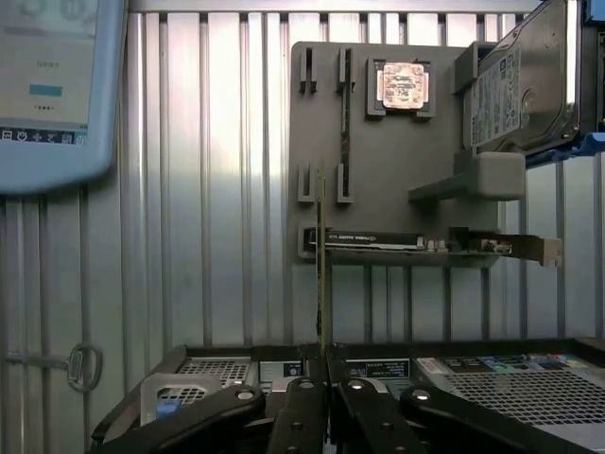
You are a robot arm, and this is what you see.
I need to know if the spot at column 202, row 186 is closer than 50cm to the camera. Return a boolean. True
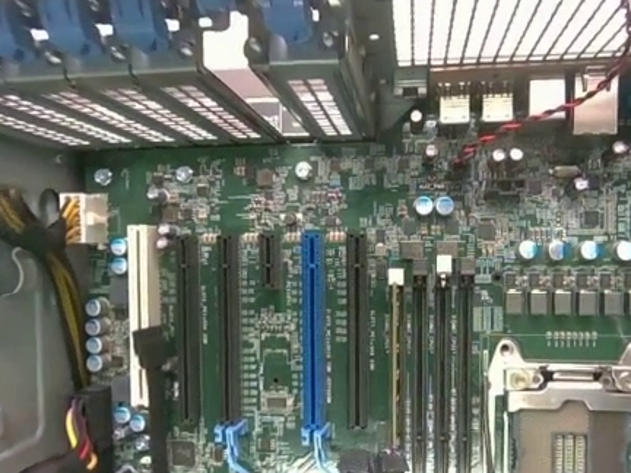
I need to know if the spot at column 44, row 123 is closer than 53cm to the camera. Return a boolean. True
